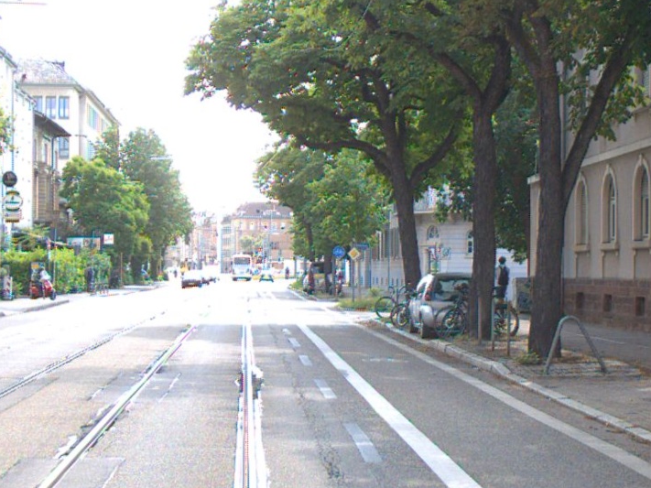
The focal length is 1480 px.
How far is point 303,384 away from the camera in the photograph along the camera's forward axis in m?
19.4

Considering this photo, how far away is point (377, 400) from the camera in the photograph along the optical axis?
17.5 meters

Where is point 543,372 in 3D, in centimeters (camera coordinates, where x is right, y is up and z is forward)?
(325, -183, 2212)

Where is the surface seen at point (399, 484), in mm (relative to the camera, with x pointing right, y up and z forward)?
(534, -1652, 10639)

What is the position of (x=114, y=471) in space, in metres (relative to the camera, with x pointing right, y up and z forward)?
(-1.61, -1.65, 11.21)

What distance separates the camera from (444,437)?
45.6 feet

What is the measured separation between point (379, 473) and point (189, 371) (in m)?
10.9

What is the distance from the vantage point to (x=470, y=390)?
19350 millimetres

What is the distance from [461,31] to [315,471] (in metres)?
19.5

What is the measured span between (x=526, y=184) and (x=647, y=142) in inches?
959

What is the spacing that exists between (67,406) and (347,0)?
48.8 feet

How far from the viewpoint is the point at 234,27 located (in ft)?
138

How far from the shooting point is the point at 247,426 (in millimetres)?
14590

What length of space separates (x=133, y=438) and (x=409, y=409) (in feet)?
13.9

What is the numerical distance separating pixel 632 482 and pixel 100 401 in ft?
24.4

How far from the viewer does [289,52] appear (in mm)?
39038

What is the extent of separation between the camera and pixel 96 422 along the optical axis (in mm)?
14797

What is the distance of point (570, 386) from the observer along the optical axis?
64.6 feet
